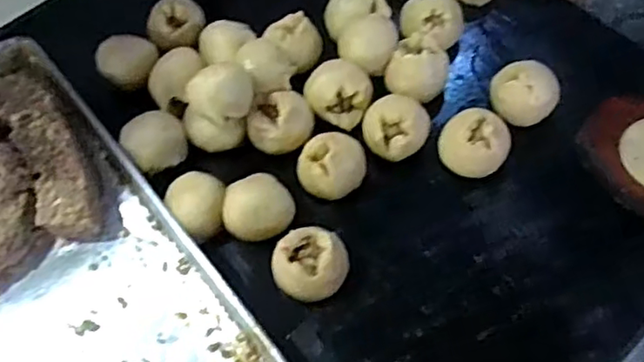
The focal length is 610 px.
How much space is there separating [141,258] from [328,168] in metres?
0.237

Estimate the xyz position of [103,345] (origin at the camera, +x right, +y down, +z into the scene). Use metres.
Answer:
(-0.232, 0.175, 0.649)

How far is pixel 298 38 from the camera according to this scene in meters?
0.745

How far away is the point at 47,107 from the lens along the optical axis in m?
0.738

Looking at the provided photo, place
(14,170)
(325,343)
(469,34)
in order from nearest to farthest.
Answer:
(325,343) < (14,170) < (469,34)

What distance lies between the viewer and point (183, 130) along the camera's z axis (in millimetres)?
736

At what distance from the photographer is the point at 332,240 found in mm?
636

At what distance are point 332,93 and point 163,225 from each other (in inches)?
9.75

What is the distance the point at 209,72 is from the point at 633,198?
48.4 cm

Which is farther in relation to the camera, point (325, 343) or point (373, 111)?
point (373, 111)

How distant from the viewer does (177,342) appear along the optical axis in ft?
2.121

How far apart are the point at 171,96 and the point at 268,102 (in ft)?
0.401

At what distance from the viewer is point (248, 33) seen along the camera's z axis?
2.542 ft

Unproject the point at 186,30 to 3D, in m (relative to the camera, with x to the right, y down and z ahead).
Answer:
(-0.175, -0.195, 0.793)

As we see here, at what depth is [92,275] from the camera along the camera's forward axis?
690mm

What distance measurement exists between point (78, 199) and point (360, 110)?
34.0 cm

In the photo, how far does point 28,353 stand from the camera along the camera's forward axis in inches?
25.90

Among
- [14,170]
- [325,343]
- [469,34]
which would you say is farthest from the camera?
[469,34]

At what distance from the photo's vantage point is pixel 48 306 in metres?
0.677

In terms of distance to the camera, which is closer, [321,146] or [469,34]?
[321,146]

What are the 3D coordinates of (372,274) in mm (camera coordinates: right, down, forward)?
(56, 103, 674)

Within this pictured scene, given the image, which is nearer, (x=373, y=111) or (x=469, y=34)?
(x=373, y=111)

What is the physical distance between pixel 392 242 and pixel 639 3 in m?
0.490
